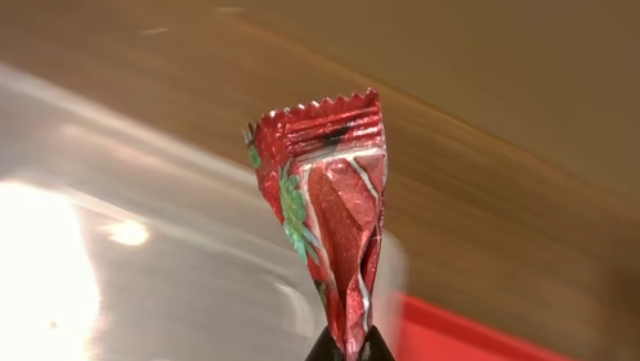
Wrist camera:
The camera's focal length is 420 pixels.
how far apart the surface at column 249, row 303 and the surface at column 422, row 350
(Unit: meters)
0.13 m.
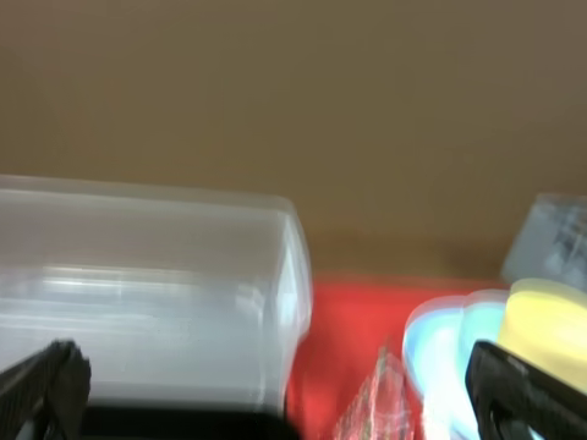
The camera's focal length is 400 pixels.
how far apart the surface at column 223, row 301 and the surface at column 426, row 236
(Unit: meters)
0.36 m.
